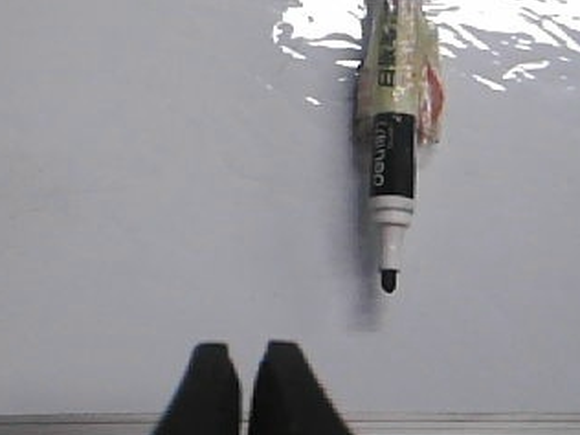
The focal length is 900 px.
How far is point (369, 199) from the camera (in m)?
0.289
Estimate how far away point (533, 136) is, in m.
0.319
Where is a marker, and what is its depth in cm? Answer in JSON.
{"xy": [401, 35], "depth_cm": 30.0}
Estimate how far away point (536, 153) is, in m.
0.317
